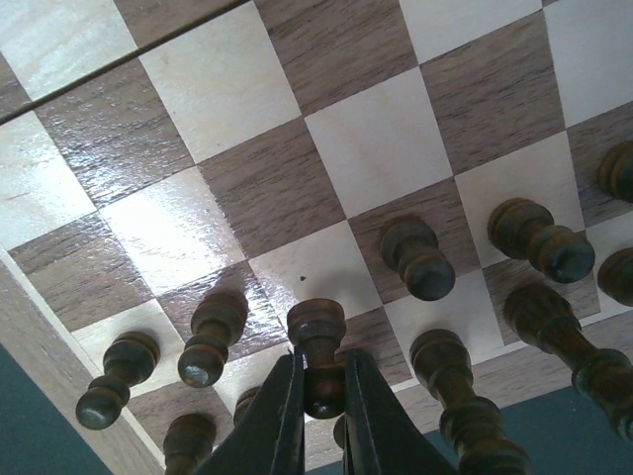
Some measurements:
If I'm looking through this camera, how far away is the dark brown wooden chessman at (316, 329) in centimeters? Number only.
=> 9.7
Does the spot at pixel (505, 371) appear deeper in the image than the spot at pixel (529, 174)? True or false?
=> True
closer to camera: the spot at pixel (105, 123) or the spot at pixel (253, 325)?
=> spot at pixel (105, 123)
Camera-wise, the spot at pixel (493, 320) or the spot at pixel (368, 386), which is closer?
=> spot at pixel (368, 386)
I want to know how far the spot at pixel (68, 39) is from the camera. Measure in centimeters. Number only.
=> 9.0
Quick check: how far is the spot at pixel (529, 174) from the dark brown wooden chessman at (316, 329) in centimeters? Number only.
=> 7.0
